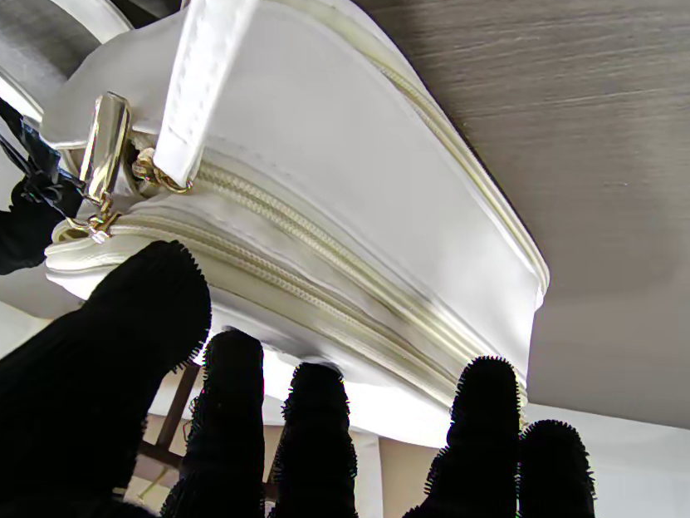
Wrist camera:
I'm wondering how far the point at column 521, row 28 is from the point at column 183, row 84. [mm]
Estimated: 108 millimeters.

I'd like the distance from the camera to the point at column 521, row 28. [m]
It's 0.148 meters away.

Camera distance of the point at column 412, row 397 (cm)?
15.5 centimeters from the camera.

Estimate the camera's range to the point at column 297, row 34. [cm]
Somewhere near 14.2 centimeters.

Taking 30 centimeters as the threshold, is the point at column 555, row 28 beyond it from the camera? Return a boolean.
false

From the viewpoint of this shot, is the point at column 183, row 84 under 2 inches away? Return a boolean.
false

